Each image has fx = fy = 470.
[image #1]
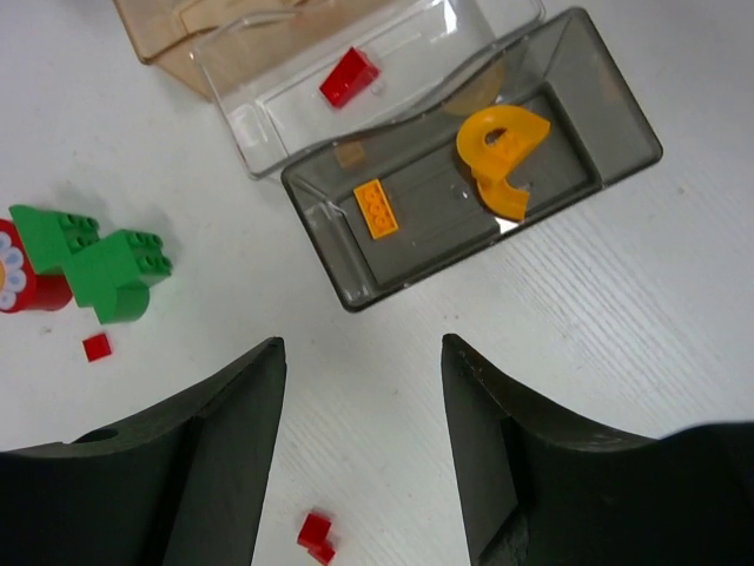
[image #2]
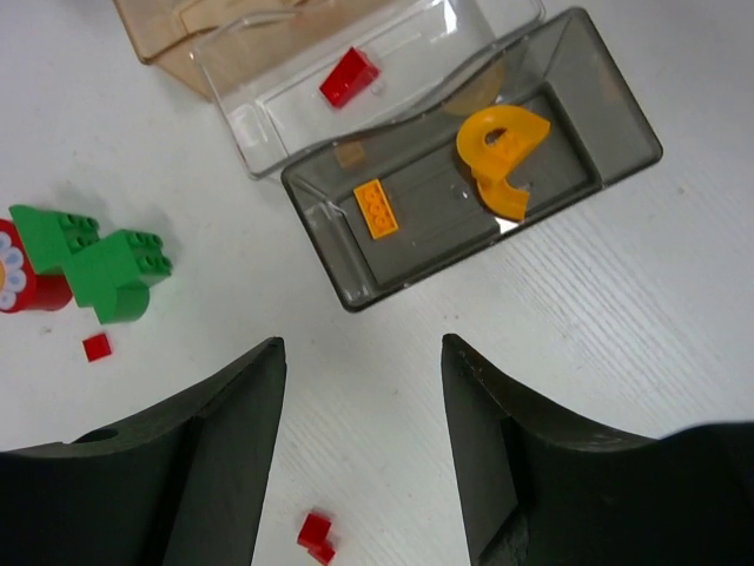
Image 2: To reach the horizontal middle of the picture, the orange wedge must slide left.
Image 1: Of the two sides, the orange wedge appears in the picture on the right.
